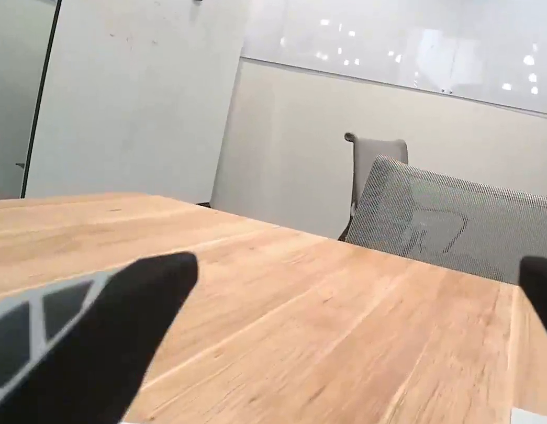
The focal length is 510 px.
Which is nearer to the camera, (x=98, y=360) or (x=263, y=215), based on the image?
(x=98, y=360)

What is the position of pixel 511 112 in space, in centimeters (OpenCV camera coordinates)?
(123.9, -50.1, 249.5)

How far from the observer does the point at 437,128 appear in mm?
2695

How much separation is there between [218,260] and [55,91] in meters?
1.619

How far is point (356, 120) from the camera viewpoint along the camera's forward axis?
2926 mm

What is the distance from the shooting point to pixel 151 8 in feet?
7.627

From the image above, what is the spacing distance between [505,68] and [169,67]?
5.794 feet

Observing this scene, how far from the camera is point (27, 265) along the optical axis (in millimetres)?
602

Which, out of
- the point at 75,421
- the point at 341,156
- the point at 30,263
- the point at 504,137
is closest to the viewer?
the point at 75,421

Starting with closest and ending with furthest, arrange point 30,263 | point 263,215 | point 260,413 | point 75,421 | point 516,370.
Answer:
1. point 75,421
2. point 260,413
3. point 516,370
4. point 30,263
5. point 263,215

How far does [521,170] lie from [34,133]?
227.7cm

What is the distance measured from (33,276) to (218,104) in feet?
8.261

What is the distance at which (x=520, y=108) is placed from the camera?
8.098ft

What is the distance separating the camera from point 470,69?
2.580m

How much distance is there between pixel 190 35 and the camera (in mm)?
2618

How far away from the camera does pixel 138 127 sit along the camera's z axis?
8.266ft

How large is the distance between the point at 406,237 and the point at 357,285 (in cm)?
36.5

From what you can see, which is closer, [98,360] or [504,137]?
[98,360]

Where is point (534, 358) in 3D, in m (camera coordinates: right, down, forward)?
(0.306, 0.183, 0.583)

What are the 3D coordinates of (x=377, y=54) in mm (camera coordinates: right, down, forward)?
(583, -900, 2829)

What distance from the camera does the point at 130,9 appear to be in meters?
2.229

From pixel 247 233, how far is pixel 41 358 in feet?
2.821
